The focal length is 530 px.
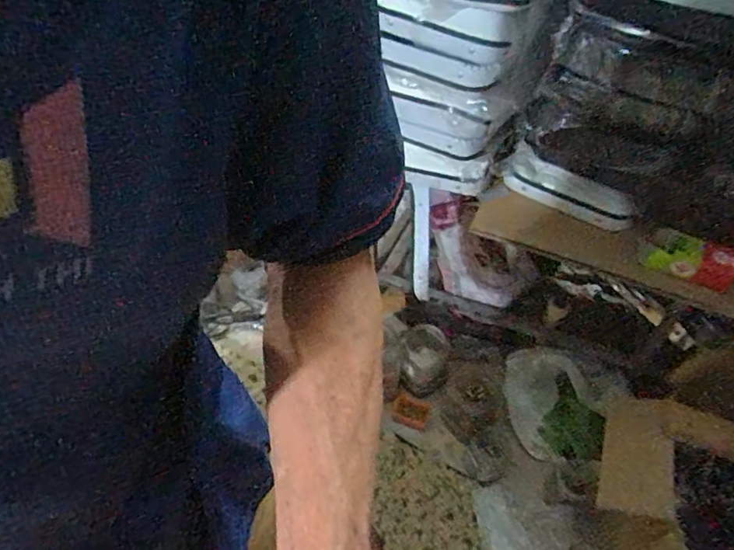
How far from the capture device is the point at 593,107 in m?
0.949

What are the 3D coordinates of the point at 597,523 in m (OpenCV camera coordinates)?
(0.522, 0.562, 1.175)

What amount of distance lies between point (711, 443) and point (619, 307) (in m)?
0.539

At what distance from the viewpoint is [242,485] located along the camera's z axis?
1.445ft

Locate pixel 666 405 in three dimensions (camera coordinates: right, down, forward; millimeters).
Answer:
(695, 302, 1192)

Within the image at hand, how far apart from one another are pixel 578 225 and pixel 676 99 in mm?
297

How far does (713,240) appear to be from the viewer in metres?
0.865

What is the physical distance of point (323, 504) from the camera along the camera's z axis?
265mm

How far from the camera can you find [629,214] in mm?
940

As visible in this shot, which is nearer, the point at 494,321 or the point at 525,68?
the point at 525,68

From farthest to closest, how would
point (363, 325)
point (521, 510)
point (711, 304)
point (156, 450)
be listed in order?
point (521, 510) > point (711, 304) > point (156, 450) > point (363, 325)

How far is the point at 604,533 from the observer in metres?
1.159

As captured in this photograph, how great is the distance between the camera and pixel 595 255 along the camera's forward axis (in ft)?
3.409

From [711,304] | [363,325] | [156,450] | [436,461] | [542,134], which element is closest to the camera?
[363,325]

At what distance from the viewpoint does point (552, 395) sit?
144.6 centimetres

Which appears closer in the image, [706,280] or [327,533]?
[327,533]

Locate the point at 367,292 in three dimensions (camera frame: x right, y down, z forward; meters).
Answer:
(0.001, 0.011, 0.332)

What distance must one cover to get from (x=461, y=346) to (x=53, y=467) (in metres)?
1.344

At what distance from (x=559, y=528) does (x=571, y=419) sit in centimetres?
29.0

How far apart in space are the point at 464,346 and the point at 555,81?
0.813 metres

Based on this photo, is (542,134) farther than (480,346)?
No

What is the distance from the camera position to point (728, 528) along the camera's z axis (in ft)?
3.310

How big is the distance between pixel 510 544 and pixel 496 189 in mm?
826
